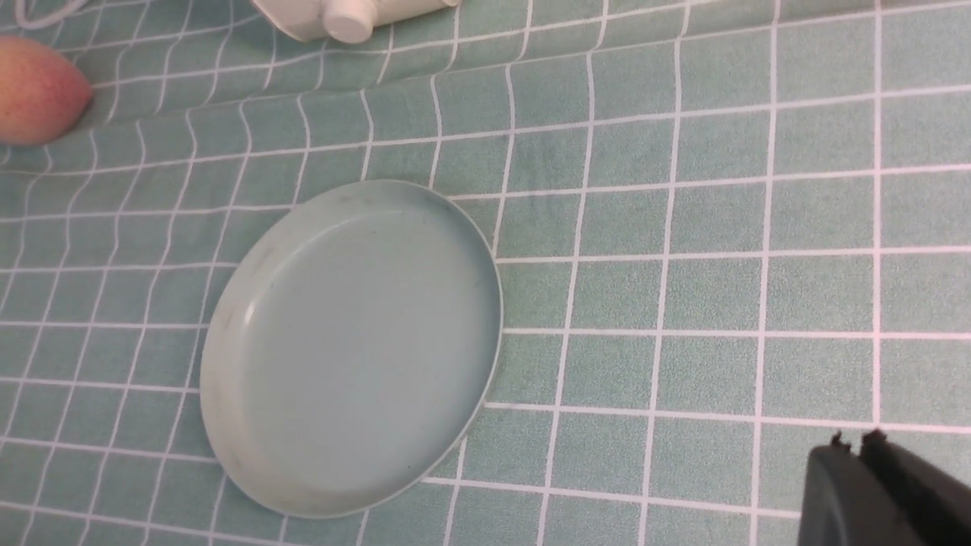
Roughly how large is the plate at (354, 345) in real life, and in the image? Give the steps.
True size ≈ 19.8 cm
Opposite edges: (272, 509), (431, 191)
Size in pixels = sqrt((431 - 272)^2 + (509 - 191)^2) = 356 px
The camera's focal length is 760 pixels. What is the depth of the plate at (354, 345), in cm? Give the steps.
Depth = focal length * true size / size in pixels = 760 * 19.8 / 356 = 42.3 cm
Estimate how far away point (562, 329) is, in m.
0.40
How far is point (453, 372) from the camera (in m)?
0.41
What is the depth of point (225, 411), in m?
0.46
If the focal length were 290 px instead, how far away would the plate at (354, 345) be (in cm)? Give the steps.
Depth = focal length * true size / size in pixels = 290 * 19.8 / 356 = 16.1 cm
